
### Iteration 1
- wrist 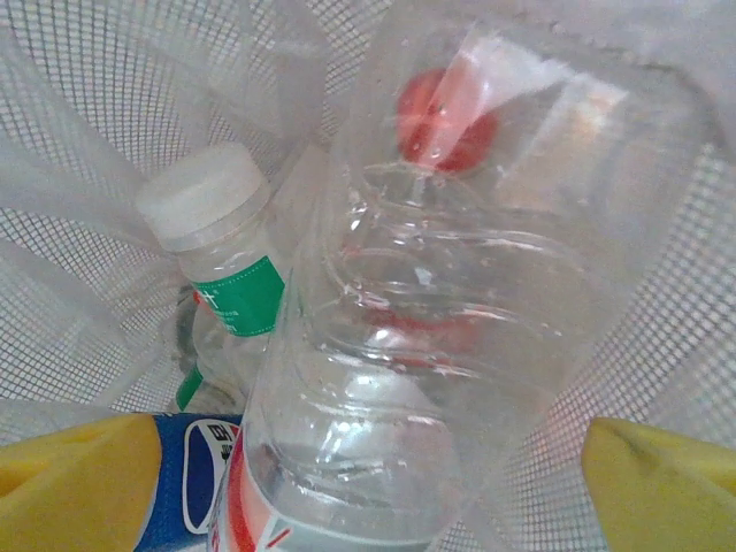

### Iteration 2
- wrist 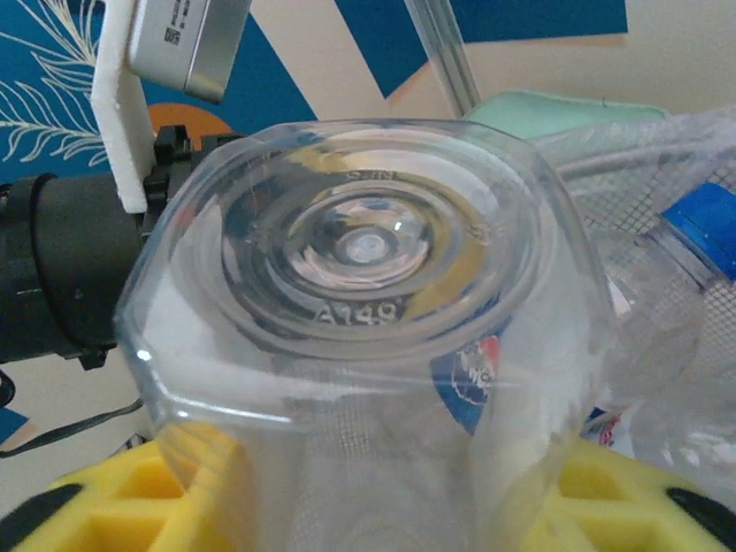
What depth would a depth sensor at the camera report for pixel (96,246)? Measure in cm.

Approx. 13.2 centimetres

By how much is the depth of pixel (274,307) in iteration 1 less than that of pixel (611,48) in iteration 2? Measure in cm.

35.4 centimetres

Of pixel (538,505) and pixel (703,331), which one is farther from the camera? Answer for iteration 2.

Pixel (703,331)

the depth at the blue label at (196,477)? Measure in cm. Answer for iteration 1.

Approx. 17.5 centimetres

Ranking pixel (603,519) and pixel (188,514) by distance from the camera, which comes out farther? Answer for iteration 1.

Pixel (188,514)

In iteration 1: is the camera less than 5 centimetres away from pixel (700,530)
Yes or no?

No

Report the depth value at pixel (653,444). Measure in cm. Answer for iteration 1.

Approx. 7.7 centimetres

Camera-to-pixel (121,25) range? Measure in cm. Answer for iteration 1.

Approx. 14.0 centimetres

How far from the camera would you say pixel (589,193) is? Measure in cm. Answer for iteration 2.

Approx. 16.0 centimetres

